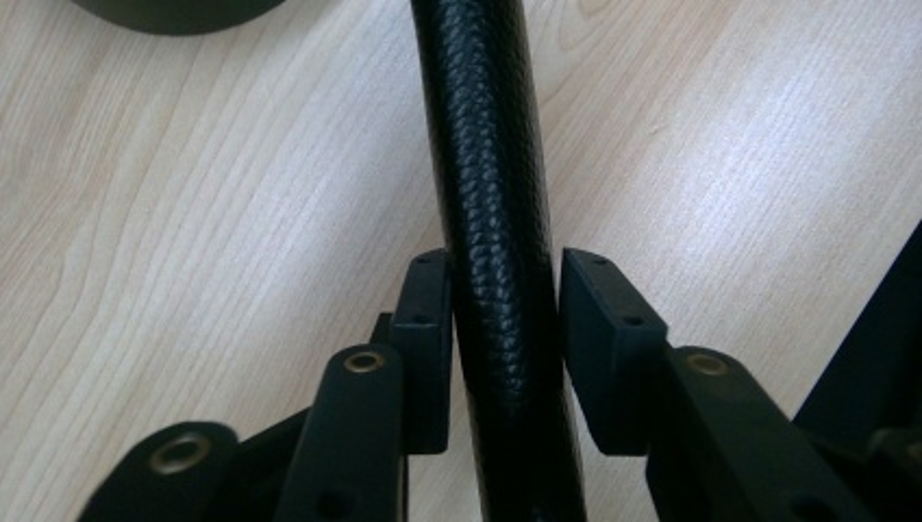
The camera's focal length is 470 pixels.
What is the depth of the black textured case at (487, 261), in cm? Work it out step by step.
Actual span ≈ 2.1 cm
Edges: (452, 267), (549, 253)
Span in pixels = √((549 - 452)² + (267 - 253)²) = 98 px
Depth = focal length · actual span / span in pixels = 470 · 2.1 / 98 = 10.1 cm
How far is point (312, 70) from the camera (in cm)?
18.0
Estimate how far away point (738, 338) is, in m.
0.17
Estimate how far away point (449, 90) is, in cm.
9.5
